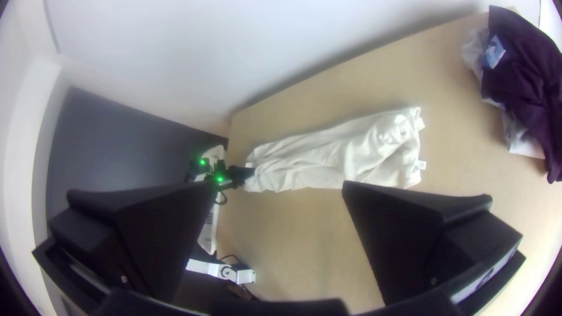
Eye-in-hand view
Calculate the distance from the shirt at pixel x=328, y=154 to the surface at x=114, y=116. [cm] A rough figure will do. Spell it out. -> One hundred seventy-five centimetres.
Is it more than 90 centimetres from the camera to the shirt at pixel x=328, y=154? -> No.
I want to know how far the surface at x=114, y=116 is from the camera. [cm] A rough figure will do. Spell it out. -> One hundred twenty-seven centimetres.
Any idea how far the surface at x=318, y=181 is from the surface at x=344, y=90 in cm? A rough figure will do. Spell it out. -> Twenty-five centimetres.
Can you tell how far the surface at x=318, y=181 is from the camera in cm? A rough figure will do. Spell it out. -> Forty-eight centimetres.
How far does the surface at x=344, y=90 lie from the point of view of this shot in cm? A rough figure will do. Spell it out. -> Fifty-one centimetres.
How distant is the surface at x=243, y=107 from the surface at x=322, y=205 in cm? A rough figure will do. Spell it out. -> Eighty-seven centimetres.
